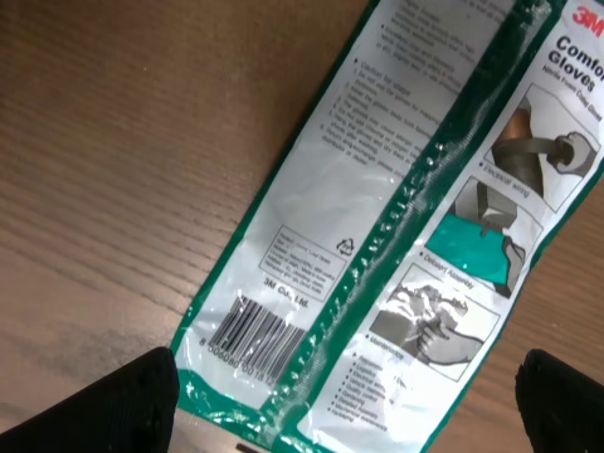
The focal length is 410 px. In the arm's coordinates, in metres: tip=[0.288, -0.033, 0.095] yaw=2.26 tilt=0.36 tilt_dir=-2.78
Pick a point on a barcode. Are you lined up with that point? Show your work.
Barcode: pixel (254, 341)
Where the gripper would land: (319, 276)
Gap right in the picture ≈ -0.030 m
Gap up in the picture ≈ -0.032 m
Picture right, in the arm's axes = (cos(yaw), sin(yaw)) = (cos(2.26), sin(2.26)) = (-0.636, 0.772)
Picture up, in the arm's axes = (-sin(yaw), cos(yaw)) = (-0.772, -0.636)
Move = gap right × picture right + gap up × picture up = -0.030 × (-0.636, 0.772) + (-0.032) × (-0.772, -0.636) = (0.044, -0.003) m
Goal = tip + move = (0.288, -0.033) + (0.044, -0.003) = (0.332, -0.036) m
Distance to move = √(0.044² + (-0.003)²) = 0.044 m
Lined up (within 0.02 m)? 0.044 ≥ 0.02, so no
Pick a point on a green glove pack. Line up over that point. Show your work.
Green glove pack: pixel (486, 96)
Where the gripper would land: (319, 276)
Gap right in the picture ≈ 0.073 m
Gap up in the picture ≈ 0.080 m
Picture right, in the arm's axes = (cos(yaw), sin(yaw)) = (cos(2.26), sin(2.26)) = (-0.636, 0.772)
Picture up, in the arm's axes = (-sin(yaw), cos(yaw)) = (-0.772, -0.636)
Move = gap right × picture right + gap up × picture up = 0.073 × (-0.636, 0.772) + 0.080 × (-0.772, -0.636) = (-0.108, 0.005) m
Goal = tip + move = (0.288, -0.033) + (-0.108, 0.005) = (0.180, -0.028) m
Distance to move = √((-0.108)² + 0.005²) = 0.108 m
Already lined up (within 0.02 m)? 0.108 ≥ 0.02, so no
